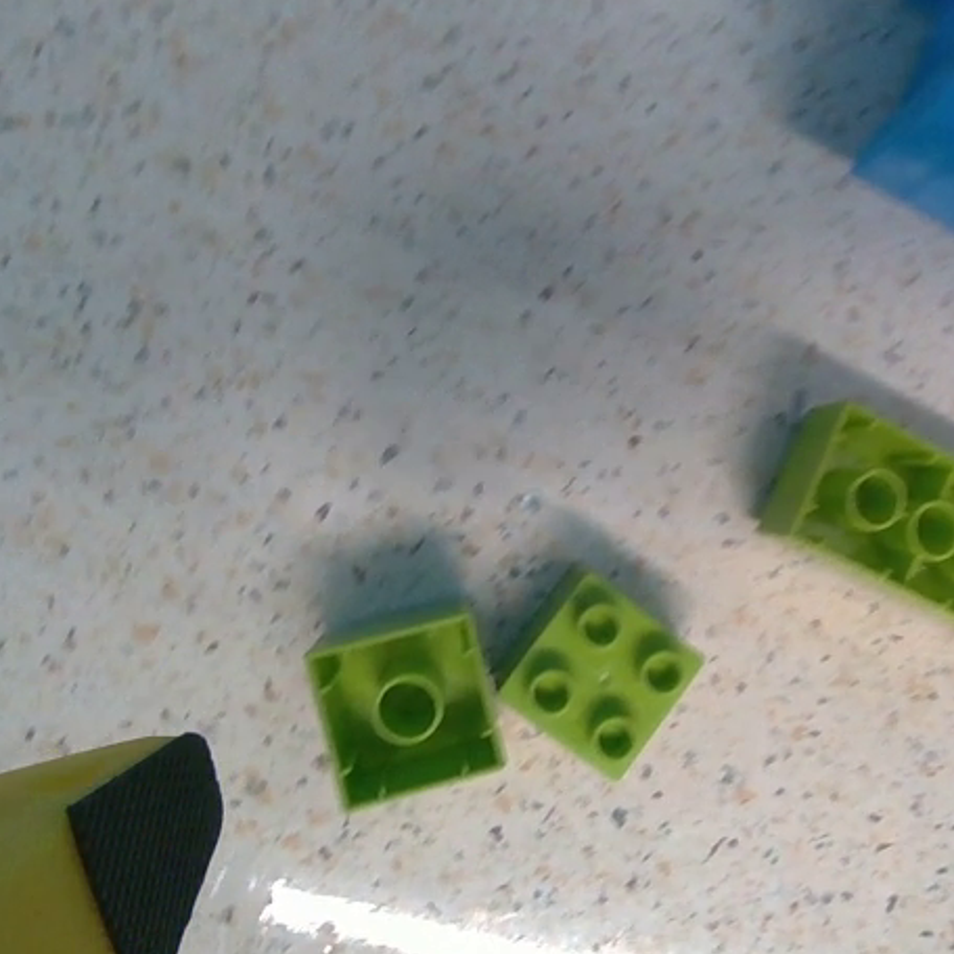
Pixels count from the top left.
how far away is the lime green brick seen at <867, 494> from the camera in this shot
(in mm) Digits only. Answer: 179
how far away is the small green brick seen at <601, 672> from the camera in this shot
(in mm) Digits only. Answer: 165
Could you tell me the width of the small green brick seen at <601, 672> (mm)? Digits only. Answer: 33
